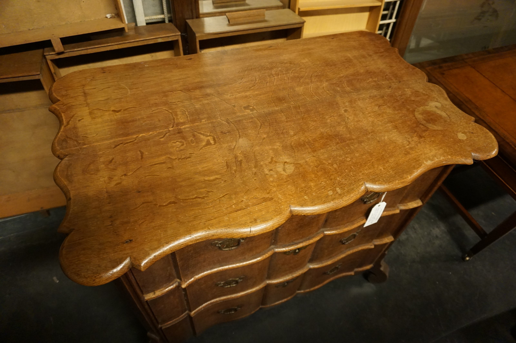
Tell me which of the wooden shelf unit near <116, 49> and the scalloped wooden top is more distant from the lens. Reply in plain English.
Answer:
Of the wooden shelf unit near <116, 49> and the scalloped wooden top, the more remote from the camera is the wooden shelf unit.
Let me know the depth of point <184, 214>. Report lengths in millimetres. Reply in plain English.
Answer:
In camera coordinates, point <184, 214> has a depth of 711 mm.
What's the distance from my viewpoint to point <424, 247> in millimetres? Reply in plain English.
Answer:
The depth at point <424, 247> is 1467 mm.
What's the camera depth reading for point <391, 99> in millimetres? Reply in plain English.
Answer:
The picture puts point <391, 99> at a depth of 959 mm.
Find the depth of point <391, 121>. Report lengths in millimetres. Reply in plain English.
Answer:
The camera sees point <391, 121> at a depth of 901 mm.
